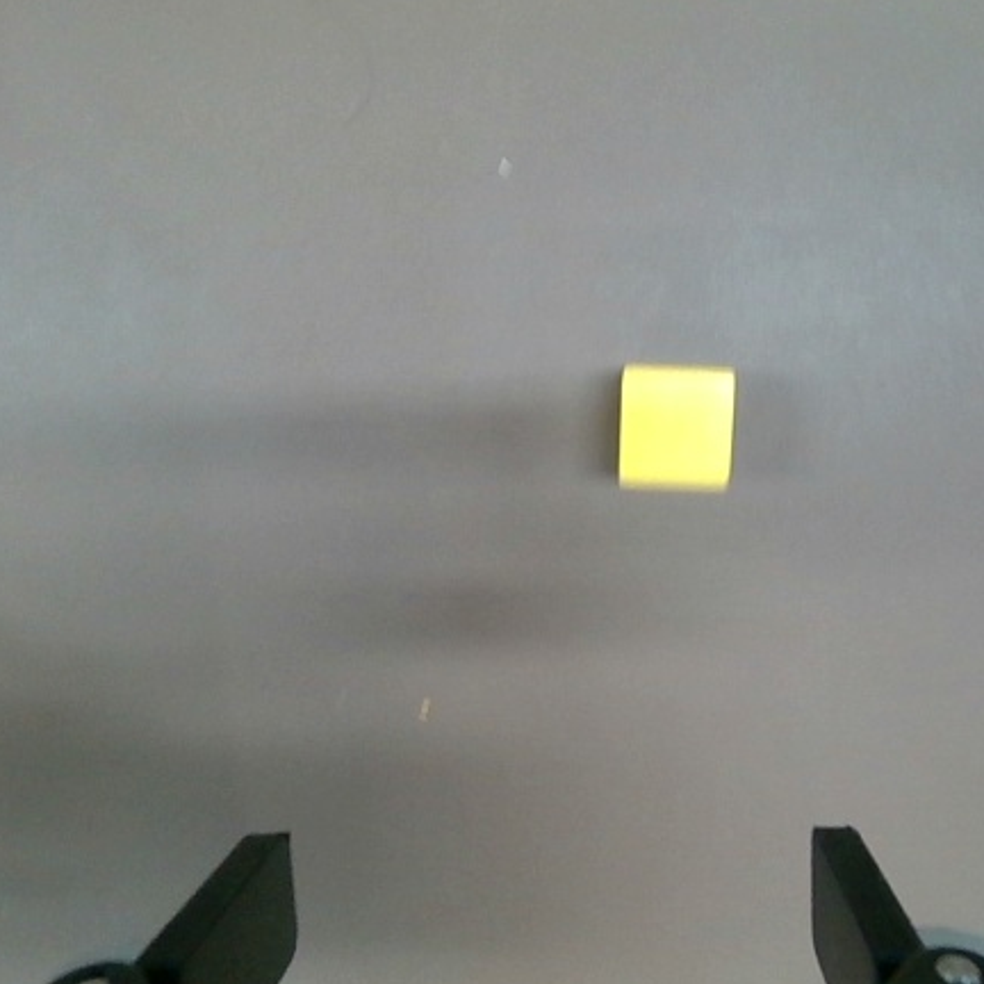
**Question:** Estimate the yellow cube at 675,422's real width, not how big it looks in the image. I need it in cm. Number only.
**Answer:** 4.9

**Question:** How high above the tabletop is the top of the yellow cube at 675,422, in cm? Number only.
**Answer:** 4.7

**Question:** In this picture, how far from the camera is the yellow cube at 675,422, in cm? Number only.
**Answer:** 38.7

